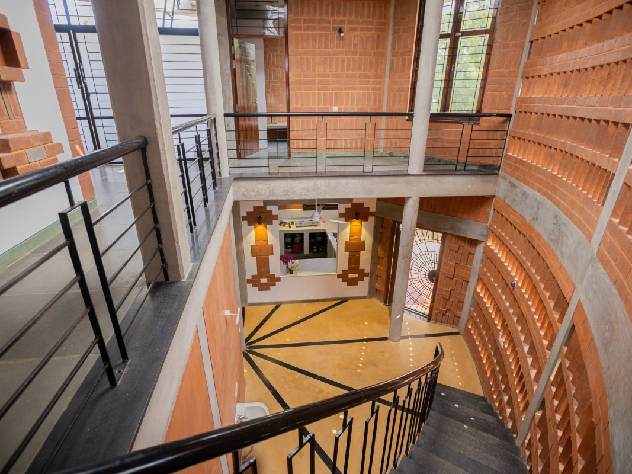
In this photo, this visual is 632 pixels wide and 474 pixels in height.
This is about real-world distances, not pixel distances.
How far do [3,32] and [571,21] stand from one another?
4.57 metres

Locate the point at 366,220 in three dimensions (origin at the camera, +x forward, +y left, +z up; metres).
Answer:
(6.68, -1.00, 0.33)

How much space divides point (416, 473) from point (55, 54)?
4.27 metres

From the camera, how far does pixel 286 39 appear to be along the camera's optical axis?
231 inches

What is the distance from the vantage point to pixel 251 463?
0.91 m

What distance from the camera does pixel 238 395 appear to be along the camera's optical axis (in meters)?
4.19

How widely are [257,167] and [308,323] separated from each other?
3185 millimetres

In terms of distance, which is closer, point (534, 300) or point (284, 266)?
point (534, 300)

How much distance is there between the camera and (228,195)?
375cm

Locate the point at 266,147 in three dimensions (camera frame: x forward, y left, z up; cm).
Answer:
(741, 111, 199)

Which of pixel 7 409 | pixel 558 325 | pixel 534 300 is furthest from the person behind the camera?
pixel 534 300

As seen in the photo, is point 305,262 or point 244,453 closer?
point 244,453

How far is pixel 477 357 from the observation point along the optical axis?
5.31m

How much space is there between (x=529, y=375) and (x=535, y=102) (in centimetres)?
297

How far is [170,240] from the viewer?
179 centimetres

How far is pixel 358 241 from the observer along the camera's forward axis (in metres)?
6.78

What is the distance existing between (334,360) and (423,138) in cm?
364

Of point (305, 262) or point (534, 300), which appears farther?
point (305, 262)

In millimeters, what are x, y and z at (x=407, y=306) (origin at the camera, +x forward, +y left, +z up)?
(7157, -1948, -1478)

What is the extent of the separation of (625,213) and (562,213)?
3.27ft

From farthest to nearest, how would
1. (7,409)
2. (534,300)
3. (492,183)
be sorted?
(492,183) > (534,300) > (7,409)

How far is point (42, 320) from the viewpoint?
1552 mm

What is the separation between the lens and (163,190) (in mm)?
1686
